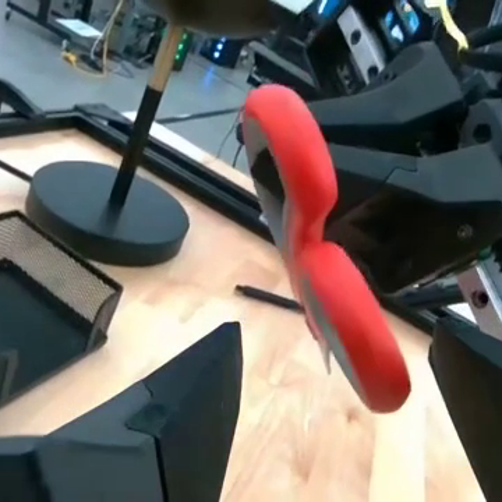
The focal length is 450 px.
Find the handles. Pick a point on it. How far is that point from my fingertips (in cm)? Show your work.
Where the fingertips would meet: at (335, 334), depth ≈ 11.0 cm
Handles: at (318, 239), depth ≈ 9.1 cm
Ahead = object depth - fingertip depth = 9.1 - 11.0 = -1.9 cm
Right of the fingertips ≈ -0.5 cm
Down from the fingertips ≈ -2.2 cm
Straight-line distance = √(ahead² + right² + down²) = √((-1.9)² + (-0.5)² + (-2.2)²) = 2.9 cm
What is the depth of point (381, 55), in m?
0.188
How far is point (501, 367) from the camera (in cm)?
7.7
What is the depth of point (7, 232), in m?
0.324
